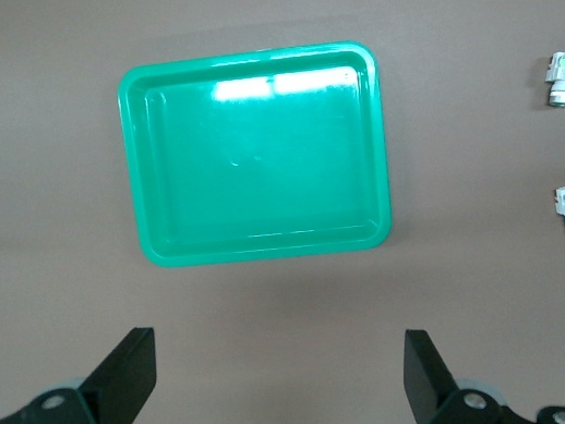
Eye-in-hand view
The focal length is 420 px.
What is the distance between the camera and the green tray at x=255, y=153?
56.7 cm
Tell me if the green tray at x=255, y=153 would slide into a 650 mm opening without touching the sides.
yep
